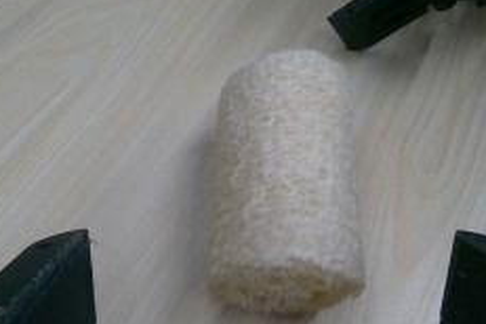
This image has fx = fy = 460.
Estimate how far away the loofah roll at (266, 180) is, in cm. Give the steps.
Physical size ≈ 4.2 cm
Endpoints: (213, 180), (352, 180)
Size in the image = 352 - 213 = 139 px
Distance = focal length × physical size / size in the image = 460 × 4.2 / 139 = 13.9 cm
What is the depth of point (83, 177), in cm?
17.9
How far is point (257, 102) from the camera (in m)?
0.14
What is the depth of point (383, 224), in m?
0.18
